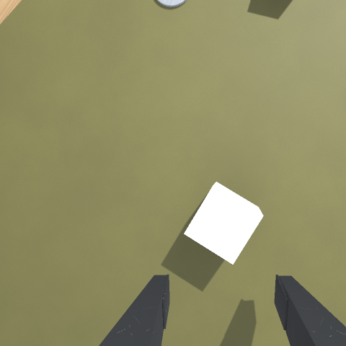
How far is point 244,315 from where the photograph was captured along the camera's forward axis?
0.588 feet

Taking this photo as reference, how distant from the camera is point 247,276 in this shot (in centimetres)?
17.8

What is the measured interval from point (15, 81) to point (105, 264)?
5.19 inches

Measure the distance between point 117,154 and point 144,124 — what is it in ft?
0.08

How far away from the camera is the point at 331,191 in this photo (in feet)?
0.55

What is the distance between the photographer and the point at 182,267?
0.610 ft

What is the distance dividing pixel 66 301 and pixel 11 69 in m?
0.15

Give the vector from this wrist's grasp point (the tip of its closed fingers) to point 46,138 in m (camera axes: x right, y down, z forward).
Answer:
(-0.106, -0.081, 0.047)

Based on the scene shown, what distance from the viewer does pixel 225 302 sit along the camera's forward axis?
181 millimetres

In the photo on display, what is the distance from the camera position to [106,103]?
191mm

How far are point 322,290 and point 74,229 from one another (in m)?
0.16

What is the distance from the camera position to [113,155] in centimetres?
19.2

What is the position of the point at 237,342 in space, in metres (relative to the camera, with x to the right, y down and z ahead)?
(0.039, 0.103, 0.181)

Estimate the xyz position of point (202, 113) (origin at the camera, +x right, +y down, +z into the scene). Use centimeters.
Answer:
(1.8, -3.6, 18.0)

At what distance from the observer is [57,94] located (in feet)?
0.65

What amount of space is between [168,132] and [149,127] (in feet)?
0.04

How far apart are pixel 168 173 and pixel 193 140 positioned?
2.5cm

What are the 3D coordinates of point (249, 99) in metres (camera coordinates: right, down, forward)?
(0.045, -0.043, 0.174)

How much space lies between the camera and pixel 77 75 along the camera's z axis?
195 mm
